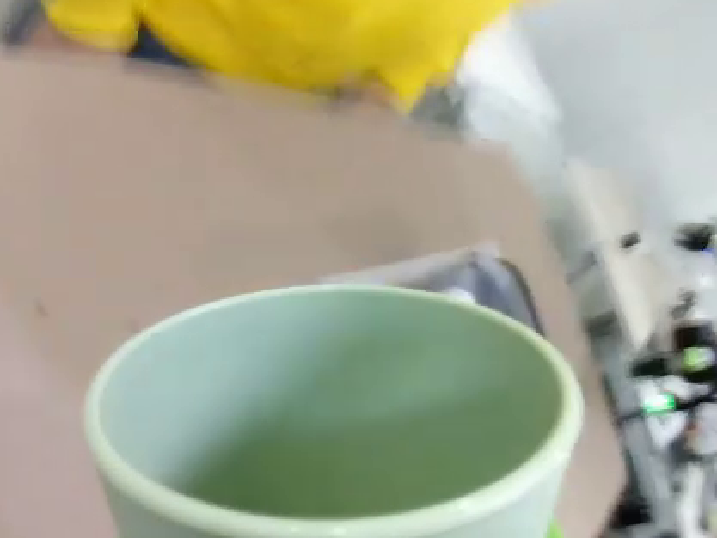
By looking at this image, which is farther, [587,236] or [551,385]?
[587,236]

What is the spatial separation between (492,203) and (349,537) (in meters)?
0.804

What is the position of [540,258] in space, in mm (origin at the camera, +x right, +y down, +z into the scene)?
(275, -18, 916)

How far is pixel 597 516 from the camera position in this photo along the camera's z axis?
78.3cm

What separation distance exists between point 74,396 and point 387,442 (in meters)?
0.216

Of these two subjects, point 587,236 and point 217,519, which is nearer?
point 217,519

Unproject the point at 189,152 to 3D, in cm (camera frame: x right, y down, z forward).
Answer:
(-11.6, -8.3, 41.8)

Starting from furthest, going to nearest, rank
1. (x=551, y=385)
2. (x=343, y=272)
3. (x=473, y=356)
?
(x=343, y=272)
(x=473, y=356)
(x=551, y=385)

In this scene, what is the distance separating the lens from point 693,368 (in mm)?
746

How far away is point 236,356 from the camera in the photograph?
0.122 metres

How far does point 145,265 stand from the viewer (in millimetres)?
353

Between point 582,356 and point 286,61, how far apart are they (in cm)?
63.9

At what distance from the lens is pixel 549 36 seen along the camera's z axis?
286.6 centimetres

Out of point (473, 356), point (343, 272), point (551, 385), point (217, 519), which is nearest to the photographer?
point (217, 519)

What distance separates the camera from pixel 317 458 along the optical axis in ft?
0.445

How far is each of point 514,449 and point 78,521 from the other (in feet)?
0.794

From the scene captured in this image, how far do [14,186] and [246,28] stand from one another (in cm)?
30.3

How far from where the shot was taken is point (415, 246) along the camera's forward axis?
618 millimetres

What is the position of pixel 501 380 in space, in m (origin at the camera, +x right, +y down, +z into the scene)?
(0.027, 0.021, 0.114)

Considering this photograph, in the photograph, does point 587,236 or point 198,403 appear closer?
point 198,403

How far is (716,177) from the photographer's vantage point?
8.809ft

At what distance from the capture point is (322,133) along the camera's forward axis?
22.18 inches

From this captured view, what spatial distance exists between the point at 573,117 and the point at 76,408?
312.5cm
